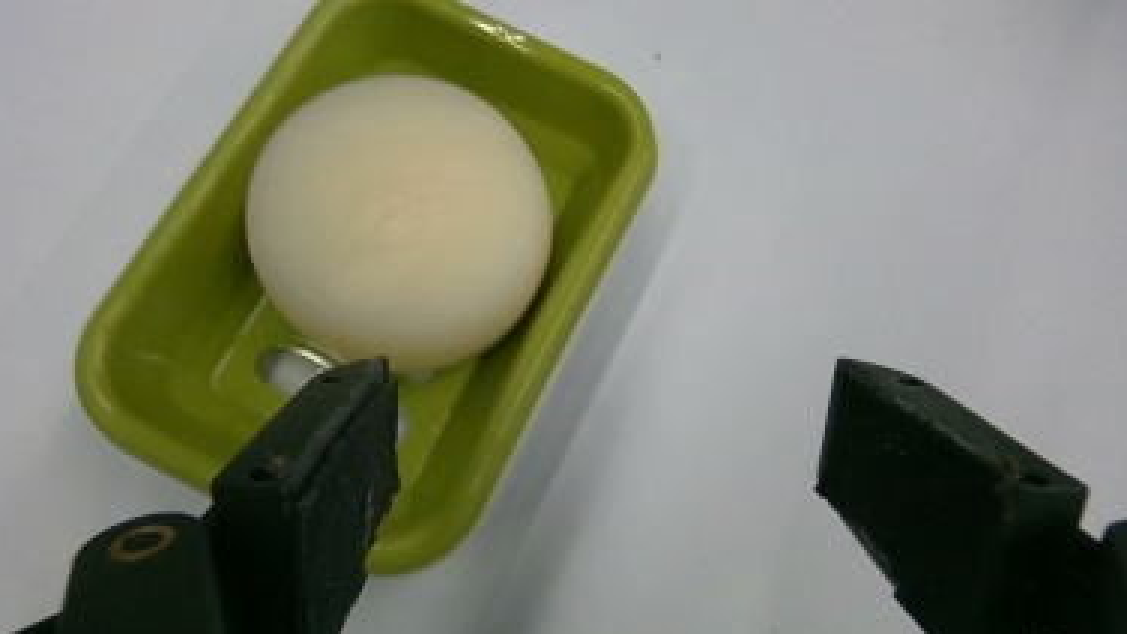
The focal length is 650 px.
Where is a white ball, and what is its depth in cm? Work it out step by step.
Location: (402, 216)
Endpoints: (249, 189), (547, 252)
Apparent size = sqrt((547 - 249)^2 + (252 - 189)^2) = 305 px
True size: about 6.6 cm
Depth = focal length * true size / apparent size = 650 * 6.6 / 305 = 14.1 cm
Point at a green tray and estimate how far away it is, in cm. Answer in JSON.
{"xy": [186, 327], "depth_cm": 15.5}
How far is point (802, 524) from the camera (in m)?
0.173
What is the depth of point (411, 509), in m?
0.147
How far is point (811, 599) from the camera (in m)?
0.169
